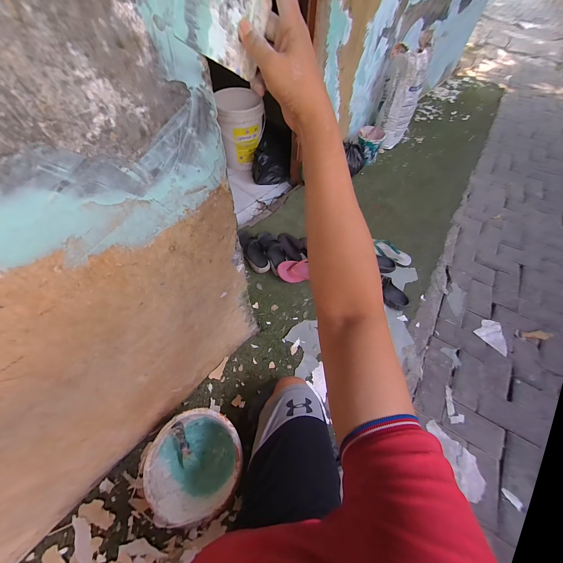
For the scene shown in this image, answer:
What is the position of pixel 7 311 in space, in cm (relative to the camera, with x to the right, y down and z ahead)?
(-30.2, 3.3, 26.3)

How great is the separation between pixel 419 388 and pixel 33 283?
3.819 feet

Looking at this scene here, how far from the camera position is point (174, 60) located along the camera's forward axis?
24.4 cm

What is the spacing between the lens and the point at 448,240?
140.7cm

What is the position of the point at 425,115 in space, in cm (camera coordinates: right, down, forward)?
(133.1, -153.0, 219.4)

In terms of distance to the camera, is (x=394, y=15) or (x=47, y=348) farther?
(x=394, y=15)

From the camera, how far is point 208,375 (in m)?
0.877

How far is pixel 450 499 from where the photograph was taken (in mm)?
182

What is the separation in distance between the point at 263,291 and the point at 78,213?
2.720 feet

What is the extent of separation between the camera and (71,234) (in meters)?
0.266

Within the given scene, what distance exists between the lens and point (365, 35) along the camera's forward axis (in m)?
1.233

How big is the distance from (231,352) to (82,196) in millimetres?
767

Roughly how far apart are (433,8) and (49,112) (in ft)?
8.914

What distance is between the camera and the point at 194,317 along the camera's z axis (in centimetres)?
57.0

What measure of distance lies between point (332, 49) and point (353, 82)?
352mm

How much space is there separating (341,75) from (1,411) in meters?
1.730

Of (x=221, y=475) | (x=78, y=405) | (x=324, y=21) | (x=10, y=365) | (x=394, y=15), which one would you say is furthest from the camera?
(x=394, y=15)

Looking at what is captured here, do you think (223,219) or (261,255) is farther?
(261,255)

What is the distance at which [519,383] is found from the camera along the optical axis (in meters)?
1.025

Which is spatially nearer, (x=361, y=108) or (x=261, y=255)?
(x=261, y=255)

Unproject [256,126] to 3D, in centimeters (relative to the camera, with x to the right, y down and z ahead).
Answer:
(-14.6, -91.4, 140.6)

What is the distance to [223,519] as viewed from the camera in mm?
715

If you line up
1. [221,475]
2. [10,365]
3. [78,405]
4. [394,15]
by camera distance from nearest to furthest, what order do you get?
[10,365]
[78,405]
[221,475]
[394,15]
